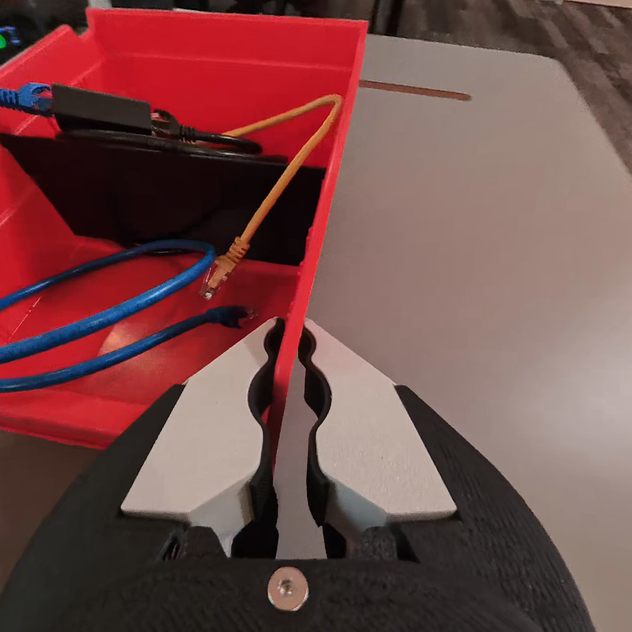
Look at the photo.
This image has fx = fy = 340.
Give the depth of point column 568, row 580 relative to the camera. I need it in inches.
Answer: Close to 2.1 inches.
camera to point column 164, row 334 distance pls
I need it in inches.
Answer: Depth: 6.5 inches.
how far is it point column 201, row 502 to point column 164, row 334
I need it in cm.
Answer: It's about 11.9 centimeters.
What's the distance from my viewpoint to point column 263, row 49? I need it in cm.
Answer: 27.1 centimeters, roughly.
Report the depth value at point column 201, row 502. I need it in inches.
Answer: Approximately 2.4 inches.
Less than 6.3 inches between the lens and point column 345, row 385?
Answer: yes
